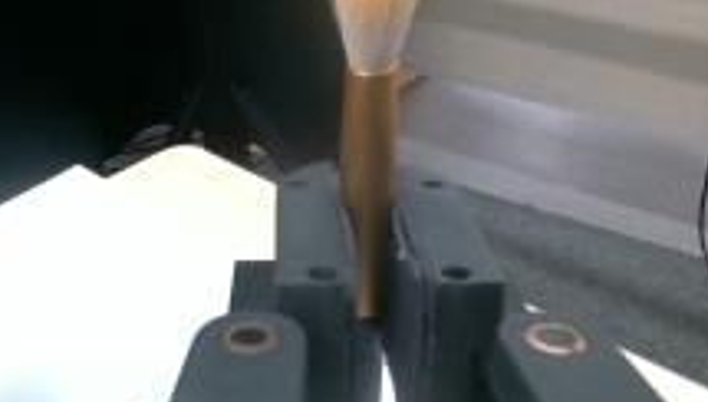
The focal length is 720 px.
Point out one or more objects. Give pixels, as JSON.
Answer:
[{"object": "makeup brush", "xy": [370, 116]}]

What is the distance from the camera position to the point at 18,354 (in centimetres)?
39.2

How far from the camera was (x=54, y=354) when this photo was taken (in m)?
0.391

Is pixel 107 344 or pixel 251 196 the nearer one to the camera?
pixel 107 344

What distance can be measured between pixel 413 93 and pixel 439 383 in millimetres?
2058

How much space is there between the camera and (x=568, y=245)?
1523mm

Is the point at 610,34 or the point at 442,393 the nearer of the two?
the point at 442,393

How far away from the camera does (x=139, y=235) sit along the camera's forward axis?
481 millimetres

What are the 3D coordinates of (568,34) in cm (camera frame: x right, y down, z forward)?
(40.4, -31.8, 138.8)

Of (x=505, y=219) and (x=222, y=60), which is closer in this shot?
(x=222, y=60)

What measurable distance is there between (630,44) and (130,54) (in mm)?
911

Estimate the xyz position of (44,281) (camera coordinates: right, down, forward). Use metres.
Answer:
(-0.198, 0.052, 0.444)

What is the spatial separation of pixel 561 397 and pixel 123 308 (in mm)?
394

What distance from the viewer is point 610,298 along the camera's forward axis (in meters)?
1.390

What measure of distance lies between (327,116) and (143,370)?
104.8 centimetres

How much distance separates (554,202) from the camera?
161.2 cm

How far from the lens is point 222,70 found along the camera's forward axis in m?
1.374

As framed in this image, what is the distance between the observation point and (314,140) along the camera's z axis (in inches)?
56.36
